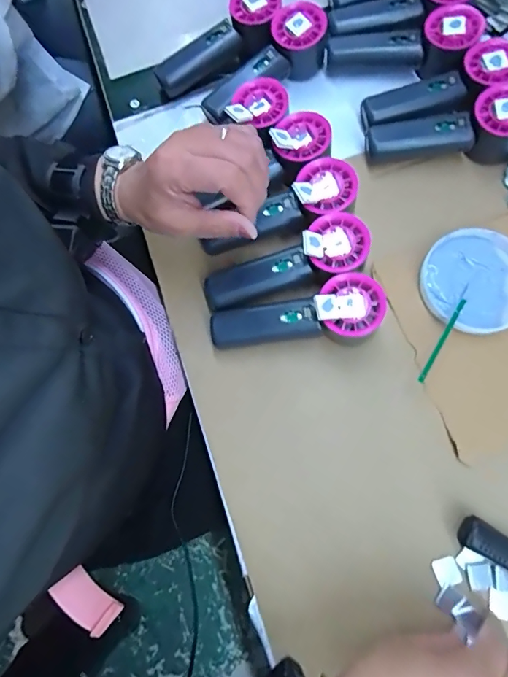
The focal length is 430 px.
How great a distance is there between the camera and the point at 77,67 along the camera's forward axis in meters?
0.71

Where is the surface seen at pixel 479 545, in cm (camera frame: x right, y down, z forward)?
(17.9, 16.4, 34.6)

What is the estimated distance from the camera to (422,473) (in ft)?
1.37

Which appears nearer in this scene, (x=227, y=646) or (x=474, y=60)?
(x=474, y=60)

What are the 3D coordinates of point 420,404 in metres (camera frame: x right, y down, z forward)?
(0.158, 0.063, 0.413)

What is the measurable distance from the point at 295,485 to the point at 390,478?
0.432ft

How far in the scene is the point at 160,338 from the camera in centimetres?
46.1

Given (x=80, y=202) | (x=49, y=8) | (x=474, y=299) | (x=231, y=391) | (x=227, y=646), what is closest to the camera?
(x=80, y=202)

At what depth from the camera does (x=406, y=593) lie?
0.39 meters

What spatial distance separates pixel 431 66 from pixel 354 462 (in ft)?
1.46

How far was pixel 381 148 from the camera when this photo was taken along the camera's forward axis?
445mm

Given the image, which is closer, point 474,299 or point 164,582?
point 474,299

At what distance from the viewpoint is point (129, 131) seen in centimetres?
49.8

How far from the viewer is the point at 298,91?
0.50 m

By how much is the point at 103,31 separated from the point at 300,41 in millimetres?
268

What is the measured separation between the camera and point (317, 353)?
0.50 m

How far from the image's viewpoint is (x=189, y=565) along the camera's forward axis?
41.19 inches

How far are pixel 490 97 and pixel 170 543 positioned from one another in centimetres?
62.3

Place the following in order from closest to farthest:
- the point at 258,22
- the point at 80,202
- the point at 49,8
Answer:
the point at 80,202
the point at 258,22
the point at 49,8

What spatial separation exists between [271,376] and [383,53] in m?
0.39

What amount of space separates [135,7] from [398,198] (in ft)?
1.39

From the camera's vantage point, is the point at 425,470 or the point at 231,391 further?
the point at 231,391

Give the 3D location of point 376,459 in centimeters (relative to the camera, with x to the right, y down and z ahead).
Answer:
(13.3, 13.2, 47.4)
